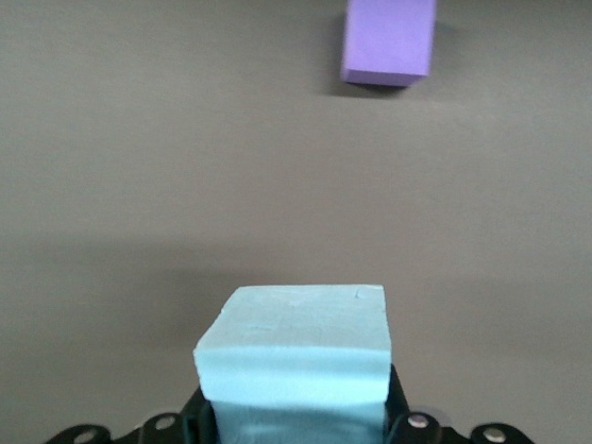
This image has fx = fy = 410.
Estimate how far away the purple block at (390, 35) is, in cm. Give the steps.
Physical size ≈ 6.6 cm
Edges: (344, 32), (431, 39)
Apparent size = √((431 - 344)² + (39 - 32)²) = 87 px
Distance = focal length · physical size / apparent size = 410 · 6.6 / 87 = 31.1 cm
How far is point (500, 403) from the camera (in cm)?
44.0
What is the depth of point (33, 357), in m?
0.421
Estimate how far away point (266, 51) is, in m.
0.359
